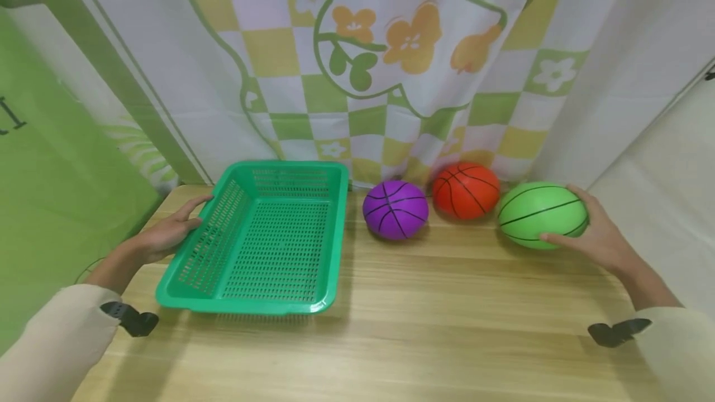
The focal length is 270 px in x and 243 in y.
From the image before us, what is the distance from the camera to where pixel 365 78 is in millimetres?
433

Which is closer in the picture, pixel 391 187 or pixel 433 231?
pixel 391 187

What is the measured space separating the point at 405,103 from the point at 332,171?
0.704 ft

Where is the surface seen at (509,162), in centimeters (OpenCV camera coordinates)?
(32.6, -8.8, 55.9)

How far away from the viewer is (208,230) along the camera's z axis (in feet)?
1.644

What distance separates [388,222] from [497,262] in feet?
0.746

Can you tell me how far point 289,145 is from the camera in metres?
0.563

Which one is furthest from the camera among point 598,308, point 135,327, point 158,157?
point 158,157

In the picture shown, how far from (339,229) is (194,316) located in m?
0.307

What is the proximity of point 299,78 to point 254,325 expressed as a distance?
18.39 inches

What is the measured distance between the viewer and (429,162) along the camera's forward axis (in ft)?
1.806

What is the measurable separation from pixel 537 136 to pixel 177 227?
0.650m

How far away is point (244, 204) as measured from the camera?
0.615m

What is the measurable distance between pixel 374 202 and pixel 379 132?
157mm

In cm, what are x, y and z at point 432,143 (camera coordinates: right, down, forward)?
(15.3, -12.2, 51.7)

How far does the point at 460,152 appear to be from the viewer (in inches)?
22.13

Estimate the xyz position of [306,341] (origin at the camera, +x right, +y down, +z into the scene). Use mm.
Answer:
(-77, 254, 439)

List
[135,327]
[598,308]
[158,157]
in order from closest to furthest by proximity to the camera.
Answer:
[135,327] → [598,308] → [158,157]

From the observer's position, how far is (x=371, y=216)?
0.515 meters

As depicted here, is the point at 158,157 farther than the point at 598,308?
Yes

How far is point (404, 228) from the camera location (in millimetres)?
491

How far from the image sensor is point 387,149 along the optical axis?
21.76 inches

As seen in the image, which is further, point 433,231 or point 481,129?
point 433,231
